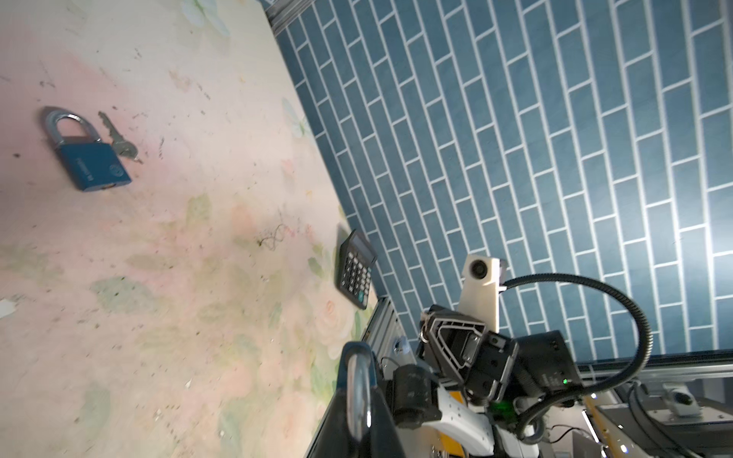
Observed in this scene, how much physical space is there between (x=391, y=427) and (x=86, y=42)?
1.322ft

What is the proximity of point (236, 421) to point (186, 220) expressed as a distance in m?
0.22

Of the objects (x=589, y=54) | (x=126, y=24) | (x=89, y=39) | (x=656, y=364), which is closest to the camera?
(x=89, y=39)

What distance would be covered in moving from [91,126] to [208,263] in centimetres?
15.6

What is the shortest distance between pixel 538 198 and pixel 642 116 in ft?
0.65

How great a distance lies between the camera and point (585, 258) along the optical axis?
57.2cm

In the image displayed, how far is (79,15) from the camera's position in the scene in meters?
0.25

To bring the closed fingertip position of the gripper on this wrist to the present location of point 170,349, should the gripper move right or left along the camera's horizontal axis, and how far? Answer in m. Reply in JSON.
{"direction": "left", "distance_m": 0.178}

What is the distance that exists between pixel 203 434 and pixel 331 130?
631 millimetres

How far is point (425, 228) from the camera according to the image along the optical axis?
0.67 meters

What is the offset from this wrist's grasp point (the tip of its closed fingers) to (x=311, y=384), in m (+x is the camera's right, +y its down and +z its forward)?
(-0.069, 0.145, 0.309)

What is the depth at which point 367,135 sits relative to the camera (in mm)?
647

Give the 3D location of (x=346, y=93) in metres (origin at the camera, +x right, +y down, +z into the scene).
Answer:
(-0.025, -0.361, 0.631)

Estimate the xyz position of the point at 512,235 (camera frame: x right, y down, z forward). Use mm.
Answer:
(369, -32, 608)

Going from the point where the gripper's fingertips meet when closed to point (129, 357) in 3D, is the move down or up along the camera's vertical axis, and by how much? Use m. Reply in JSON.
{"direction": "down", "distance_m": 0.034}

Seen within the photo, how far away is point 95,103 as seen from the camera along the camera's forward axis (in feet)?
0.80

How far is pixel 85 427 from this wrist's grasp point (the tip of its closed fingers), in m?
0.23

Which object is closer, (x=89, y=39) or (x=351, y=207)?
(x=89, y=39)

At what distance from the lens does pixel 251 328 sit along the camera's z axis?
1.086 ft

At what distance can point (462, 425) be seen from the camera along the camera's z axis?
43.3 centimetres

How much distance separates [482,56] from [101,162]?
0.63 meters

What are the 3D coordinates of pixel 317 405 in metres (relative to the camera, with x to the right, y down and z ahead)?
(-0.060, 0.227, 0.401)

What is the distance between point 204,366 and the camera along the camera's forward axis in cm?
27.1

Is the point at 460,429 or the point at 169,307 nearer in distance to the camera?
the point at 169,307

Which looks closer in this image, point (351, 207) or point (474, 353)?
point (474, 353)

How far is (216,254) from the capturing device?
314 millimetres

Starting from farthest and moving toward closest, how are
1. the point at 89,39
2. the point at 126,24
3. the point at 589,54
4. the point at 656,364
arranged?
1. the point at 656,364
2. the point at 589,54
3. the point at 126,24
4. the point at 89,39
